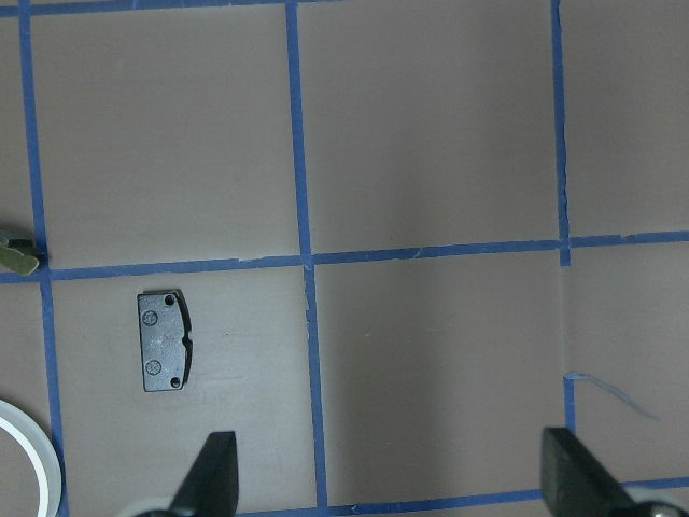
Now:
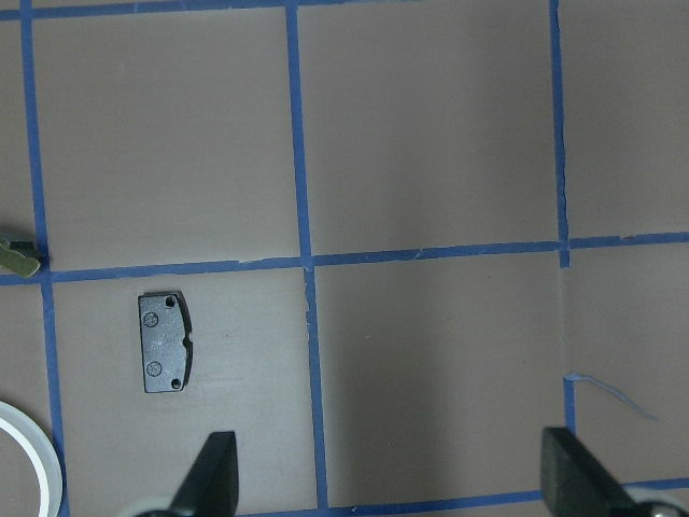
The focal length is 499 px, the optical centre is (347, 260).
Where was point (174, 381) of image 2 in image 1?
[174, 380]
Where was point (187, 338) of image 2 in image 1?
[187, 337]
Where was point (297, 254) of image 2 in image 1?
[297, 253]
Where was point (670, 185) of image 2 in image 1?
[671, 184]
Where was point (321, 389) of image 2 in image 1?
[321, 388]
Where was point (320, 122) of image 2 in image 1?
[320, 120]
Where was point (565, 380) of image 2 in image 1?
[565, 379]
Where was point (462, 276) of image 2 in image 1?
[462, 275]
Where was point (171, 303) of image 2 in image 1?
[170, 301]
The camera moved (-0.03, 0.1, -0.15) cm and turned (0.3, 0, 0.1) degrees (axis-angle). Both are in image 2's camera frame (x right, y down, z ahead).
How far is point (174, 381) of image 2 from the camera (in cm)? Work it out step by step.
In image 1: (174, 380)
Lens distortion: small
With the camera's turn undone = (174, 380) rotated by (-0.3, 0, -0.1) degrees = (174, 383)
Shift in y = 383 − 381 = 2 px, too small to triangulate
Estimated depth ≈ 45.8 cm
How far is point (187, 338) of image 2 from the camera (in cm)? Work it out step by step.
In image 1: (187, 337)
Lens distortion: small
With the camera's turn undone = (187, 337) rotated by (-0.3, 0, -0.1) degrees = (187, 340)
Shift in y = 340 − 338 = 2 px, too small to triangulate
Estimated depth ≈ 45.8 cm
